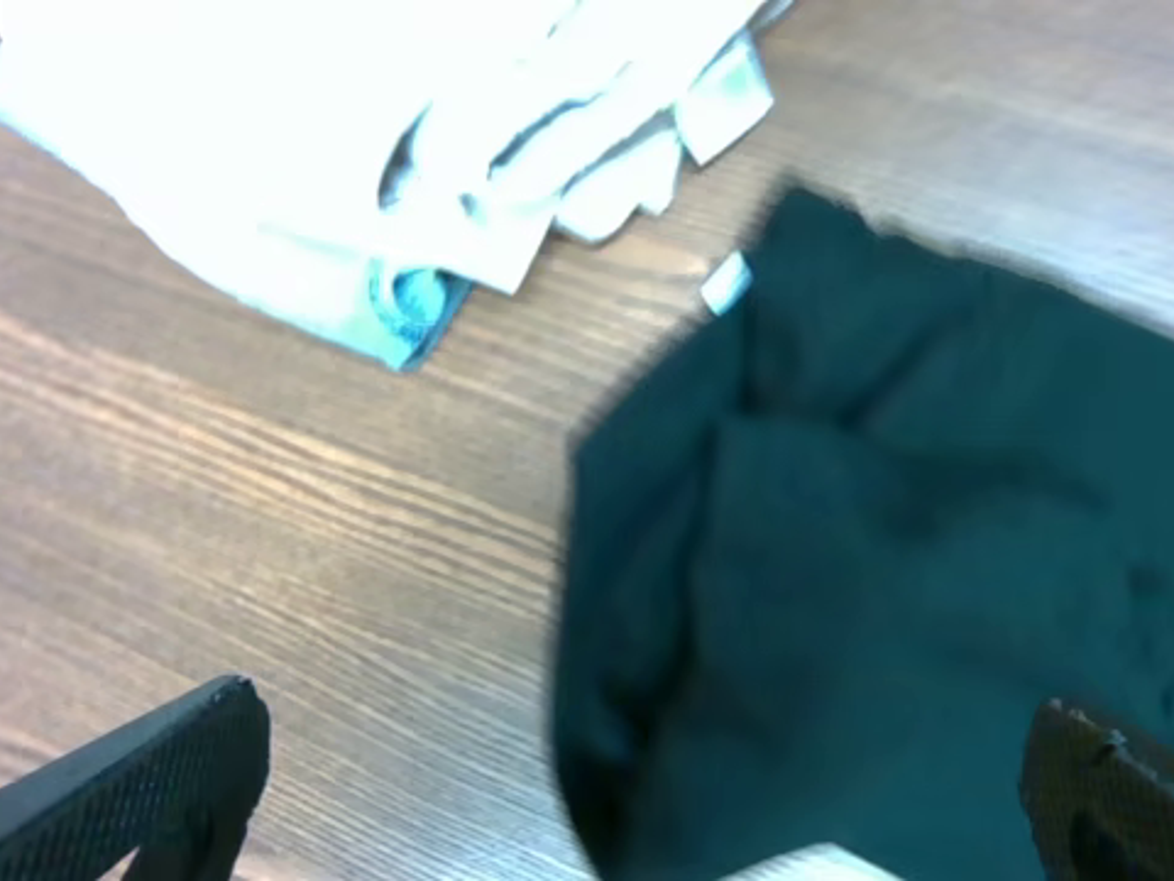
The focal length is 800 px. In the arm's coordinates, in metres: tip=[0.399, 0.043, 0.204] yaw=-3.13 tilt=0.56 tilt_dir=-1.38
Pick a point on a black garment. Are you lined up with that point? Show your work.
Black garment: pixel (950, 510)
Where the gripper would land: (708, 584)
Gap right in the picture ≈ 0.088 m
Gap up in the picture ≈ 0.028 m
Picture right, in the arm's axes = (cos(yaw), sin(yaw)) = (cos(-3.13), sin(-3.13)) = (-1.000, -0.012)
Picture up, in the arm's axes = (-sin(yaw), cos(yaw)) = (0.012, -1.000)
Move = gap right × picture right + gap up × picture up = 0.088 × (-1.000, -0.012) + 0.028 × (0.012, -1.000) = (-0.088, -0.029) m
Target = tip + move = (0.399, 0.043) + (-0.088, -0.029) = (0.311, 0.014) m
Distance to move = √((-0.088)² + (-0.029)²) = 0.093 m
Lined up (within 0.02 m)? 0.093 ≥ 0.02, so no
